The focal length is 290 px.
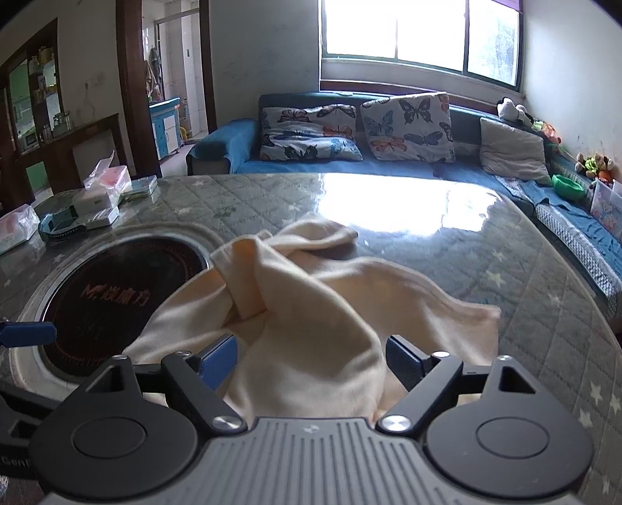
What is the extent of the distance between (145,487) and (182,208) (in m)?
0.459

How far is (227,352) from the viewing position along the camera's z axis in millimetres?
118

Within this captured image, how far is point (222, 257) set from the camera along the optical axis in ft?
0.775

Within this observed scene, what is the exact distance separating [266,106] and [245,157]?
526 mm

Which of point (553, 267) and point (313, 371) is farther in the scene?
point (553, 267)

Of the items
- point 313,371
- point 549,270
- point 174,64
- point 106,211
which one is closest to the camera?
point 313,371

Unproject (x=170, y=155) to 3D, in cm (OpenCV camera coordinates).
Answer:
(-168.8, -135.6, 300.7)

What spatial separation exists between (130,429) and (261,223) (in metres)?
0.352

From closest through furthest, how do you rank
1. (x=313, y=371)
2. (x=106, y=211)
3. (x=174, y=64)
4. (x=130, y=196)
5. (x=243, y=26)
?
(x=313, y=371) → (x=106, y=211) → (x=130, y=196) → (x=243, y=26) → (x=174, y=64)

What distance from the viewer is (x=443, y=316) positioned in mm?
232

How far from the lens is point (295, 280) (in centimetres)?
21.9

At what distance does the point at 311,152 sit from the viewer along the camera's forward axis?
5.045ft

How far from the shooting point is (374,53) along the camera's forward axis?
207.2cm

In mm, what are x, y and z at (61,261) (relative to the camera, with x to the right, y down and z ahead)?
(-390, -12, 328)

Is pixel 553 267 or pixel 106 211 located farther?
pixel 106 211

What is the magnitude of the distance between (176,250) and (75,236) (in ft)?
0.800

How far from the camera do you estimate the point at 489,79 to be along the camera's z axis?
6.513ft

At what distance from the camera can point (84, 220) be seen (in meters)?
0.393

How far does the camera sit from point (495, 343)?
20.3 centimetres

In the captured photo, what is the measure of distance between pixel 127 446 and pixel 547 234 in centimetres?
175.9

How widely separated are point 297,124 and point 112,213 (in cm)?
150.6

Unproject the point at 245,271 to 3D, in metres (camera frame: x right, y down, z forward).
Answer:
(-0.052, 0.002, 0.228)
